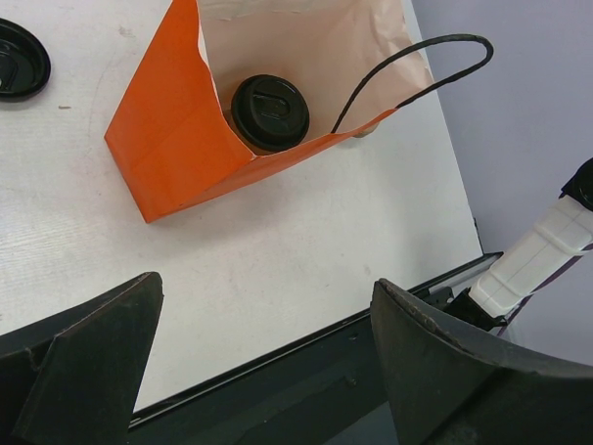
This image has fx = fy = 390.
| left/right shift for the bag at (348, 54) | right 7 centimeters |
| the black lid at (270, 110) forward separation from the gripper tips along the approach axis | 28 centimeters |
| the bag at (348, 54) ahead of fingertips along the tool axis | 30 centimeters |
